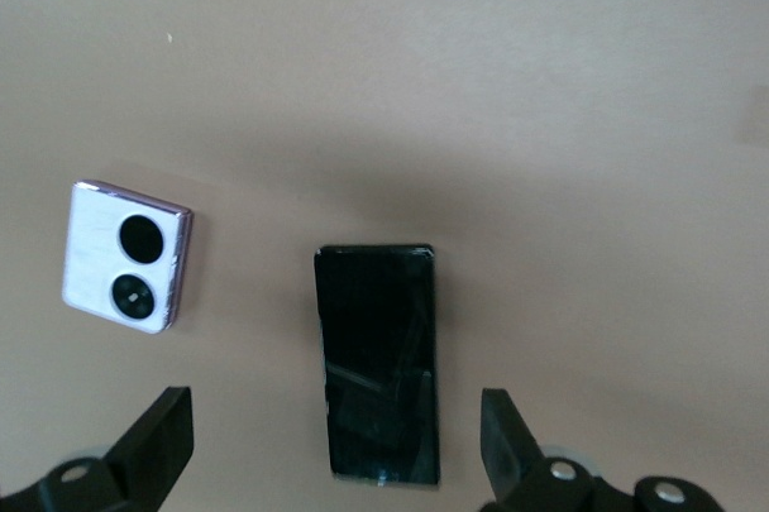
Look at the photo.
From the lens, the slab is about thirty centimetres away.
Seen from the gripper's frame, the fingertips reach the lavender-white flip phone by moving fourteen centimetres to the left, two centimetres up and fifteen centimetres forward.
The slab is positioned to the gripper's right.
